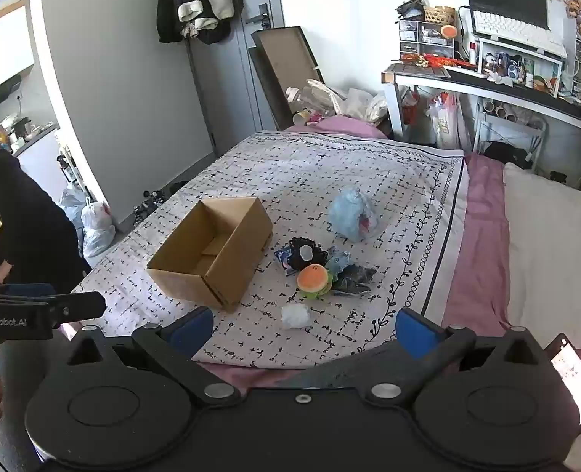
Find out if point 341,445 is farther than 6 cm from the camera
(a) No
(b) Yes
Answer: a
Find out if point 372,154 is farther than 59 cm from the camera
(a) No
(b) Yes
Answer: b
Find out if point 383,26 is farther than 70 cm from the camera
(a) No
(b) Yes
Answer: b
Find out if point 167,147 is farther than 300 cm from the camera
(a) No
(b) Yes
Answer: a
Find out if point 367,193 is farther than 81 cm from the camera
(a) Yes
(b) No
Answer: b
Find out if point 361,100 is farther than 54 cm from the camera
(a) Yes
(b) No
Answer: a
